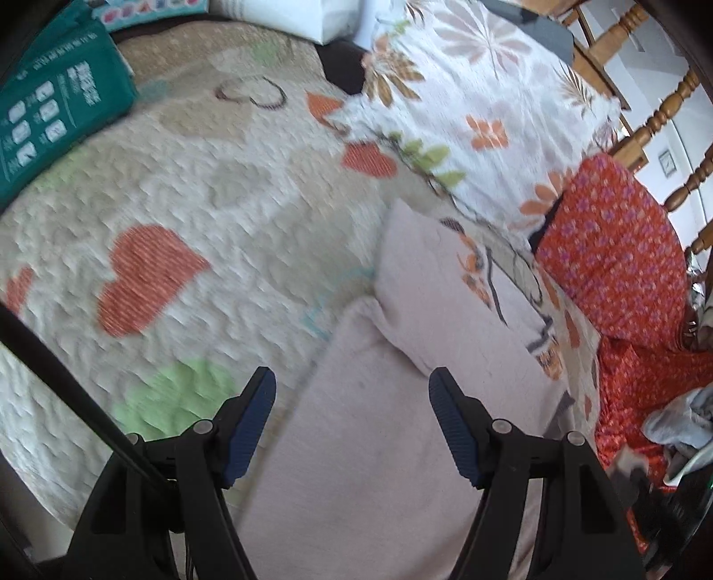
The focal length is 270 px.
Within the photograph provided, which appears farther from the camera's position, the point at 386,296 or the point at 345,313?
the point at 386,296

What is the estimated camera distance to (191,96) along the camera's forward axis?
9.24 inches

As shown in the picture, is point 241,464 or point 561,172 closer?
point 241,464

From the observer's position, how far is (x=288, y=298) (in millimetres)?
213

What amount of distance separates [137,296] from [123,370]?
5.2cm

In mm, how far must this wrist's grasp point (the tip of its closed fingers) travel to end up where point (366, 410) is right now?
87

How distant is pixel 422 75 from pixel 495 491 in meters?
0.481

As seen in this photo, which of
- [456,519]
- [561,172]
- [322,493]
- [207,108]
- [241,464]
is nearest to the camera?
[241,464]

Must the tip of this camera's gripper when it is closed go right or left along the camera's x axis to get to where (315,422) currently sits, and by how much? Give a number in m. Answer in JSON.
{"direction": "left", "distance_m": 0.026}

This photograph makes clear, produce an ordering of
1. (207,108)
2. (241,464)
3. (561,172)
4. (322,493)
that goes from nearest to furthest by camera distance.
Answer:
(241,464) → (322,493) → (207,108) → (561,172)

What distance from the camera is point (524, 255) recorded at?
17.40 inches

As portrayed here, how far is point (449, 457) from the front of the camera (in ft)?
0.690

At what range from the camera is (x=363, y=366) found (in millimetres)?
218

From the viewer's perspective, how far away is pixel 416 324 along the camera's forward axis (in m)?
0.265

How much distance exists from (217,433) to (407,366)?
0.195 m

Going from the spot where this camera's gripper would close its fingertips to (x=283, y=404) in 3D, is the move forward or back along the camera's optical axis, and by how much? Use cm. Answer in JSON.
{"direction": "forward", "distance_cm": 4.1}

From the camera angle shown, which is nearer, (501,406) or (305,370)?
(305,370)

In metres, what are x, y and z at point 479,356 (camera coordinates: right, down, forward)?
(0.147, 0.066, 0.288)

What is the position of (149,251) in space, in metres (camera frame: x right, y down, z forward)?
(-0.153, -0.036, 0.163)

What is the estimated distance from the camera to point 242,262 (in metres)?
0.201

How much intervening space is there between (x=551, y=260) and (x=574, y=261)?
6.4 centimetres

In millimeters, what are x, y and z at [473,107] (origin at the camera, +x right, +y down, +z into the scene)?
(188, -300, 322)

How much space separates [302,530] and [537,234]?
0.656 meters

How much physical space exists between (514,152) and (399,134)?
0.190 m

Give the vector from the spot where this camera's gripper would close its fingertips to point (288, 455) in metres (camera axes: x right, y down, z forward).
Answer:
(-0.042, 0.068, 0.025)

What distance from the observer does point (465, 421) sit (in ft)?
0.254

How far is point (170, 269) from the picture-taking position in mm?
167
